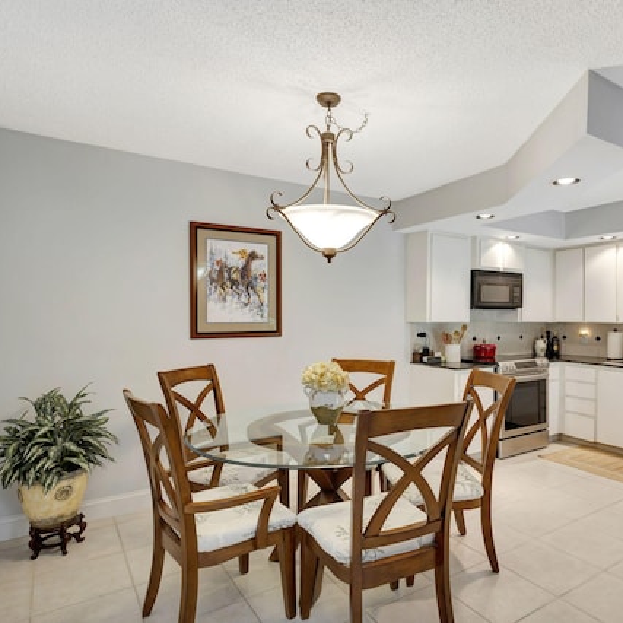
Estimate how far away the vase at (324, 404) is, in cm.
249.8
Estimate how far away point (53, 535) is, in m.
2.70
